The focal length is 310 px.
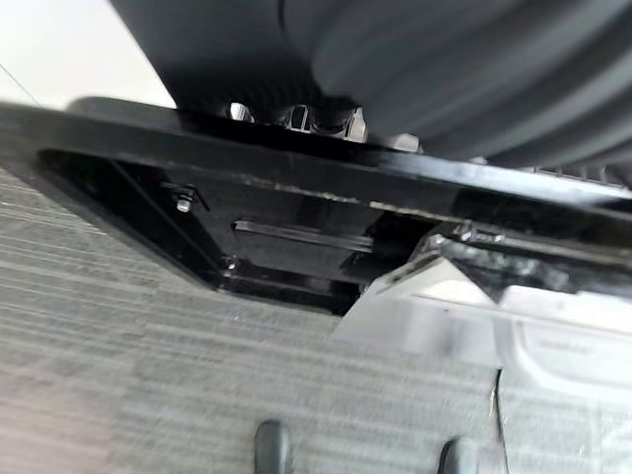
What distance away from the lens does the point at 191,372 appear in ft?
1.94

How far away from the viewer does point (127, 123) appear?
0.07 m

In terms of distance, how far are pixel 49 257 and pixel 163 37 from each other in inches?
31.46

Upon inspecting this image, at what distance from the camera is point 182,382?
587 millimetres

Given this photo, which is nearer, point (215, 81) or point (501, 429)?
point (215, 81)

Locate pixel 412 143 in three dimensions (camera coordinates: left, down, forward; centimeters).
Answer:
(-2.3, -2.8, 7.7)

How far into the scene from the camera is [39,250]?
642 millimetres

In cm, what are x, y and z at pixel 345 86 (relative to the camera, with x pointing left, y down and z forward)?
(-0.6, -3.8, 6.8)

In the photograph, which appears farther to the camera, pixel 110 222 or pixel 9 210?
pixel 9 210

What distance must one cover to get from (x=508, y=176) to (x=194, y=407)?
2.169ft

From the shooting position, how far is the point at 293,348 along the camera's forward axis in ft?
2.00

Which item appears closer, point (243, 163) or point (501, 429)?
point (243, 163)

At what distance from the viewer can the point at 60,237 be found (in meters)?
0.65

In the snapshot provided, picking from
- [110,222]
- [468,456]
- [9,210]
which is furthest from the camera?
[9,210]

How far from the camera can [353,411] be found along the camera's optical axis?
1.922 feet

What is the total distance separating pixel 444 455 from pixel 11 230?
39.31 inches

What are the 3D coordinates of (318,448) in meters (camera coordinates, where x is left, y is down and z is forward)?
(0.002, 0.361, 0.568)

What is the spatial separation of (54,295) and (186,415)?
364 millimetres

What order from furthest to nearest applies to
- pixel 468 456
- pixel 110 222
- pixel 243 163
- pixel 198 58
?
pixel 468 456
pixel 110 222
pixel 243 163
pixel 198 58

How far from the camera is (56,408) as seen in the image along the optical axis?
1.860 ft

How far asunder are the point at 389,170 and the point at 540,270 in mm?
79

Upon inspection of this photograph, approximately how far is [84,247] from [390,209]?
764mm

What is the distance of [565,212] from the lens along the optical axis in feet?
0.20
